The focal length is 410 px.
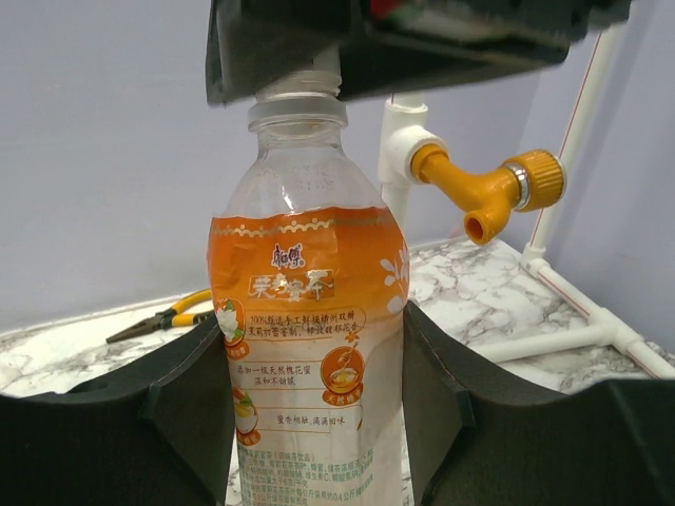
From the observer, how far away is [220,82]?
11.3 cm

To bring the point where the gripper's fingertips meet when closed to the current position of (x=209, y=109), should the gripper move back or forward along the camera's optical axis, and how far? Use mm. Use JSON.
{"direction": "forward", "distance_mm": 367}

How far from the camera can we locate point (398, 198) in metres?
0.350

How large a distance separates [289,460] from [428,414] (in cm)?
4.2

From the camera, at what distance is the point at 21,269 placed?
513 mm

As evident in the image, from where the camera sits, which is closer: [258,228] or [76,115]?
[258,228]

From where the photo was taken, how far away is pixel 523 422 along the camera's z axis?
0.152ft

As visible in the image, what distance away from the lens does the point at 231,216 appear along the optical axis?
0.114 meters

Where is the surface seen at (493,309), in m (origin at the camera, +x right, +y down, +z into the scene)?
(0.236, 0.080, 0.641)

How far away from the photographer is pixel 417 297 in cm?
65.2

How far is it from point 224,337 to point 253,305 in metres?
0.016

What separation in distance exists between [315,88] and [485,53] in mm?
50

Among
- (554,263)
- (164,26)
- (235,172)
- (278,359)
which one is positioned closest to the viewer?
(278,359)

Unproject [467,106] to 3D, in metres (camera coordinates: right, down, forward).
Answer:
(0.214, -0.255, 0.693)

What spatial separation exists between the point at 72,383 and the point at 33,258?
168 mm

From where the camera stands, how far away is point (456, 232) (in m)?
0.837

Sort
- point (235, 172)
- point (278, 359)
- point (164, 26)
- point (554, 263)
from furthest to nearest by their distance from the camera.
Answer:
1. point (554, 263)
2. point (235, 172)
3. point (164, 26)
4. point (278, 359)

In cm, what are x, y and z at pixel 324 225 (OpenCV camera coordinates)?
(-0.4, -0.8, 10.5)

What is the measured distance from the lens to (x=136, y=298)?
0.601 metres

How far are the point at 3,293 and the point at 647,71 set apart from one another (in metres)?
0.915

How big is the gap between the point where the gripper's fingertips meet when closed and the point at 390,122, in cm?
21.4

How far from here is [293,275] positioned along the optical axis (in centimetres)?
10.3

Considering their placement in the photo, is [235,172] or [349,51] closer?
[349,51]

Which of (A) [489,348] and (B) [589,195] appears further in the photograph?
(B) [589,195]

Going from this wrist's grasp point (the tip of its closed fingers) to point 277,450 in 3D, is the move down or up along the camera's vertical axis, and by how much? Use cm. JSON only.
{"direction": "down", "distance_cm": 3.3}

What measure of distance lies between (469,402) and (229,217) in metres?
0.079

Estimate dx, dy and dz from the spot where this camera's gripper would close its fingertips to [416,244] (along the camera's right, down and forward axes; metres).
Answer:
(0.151, -0.046, 0.649)
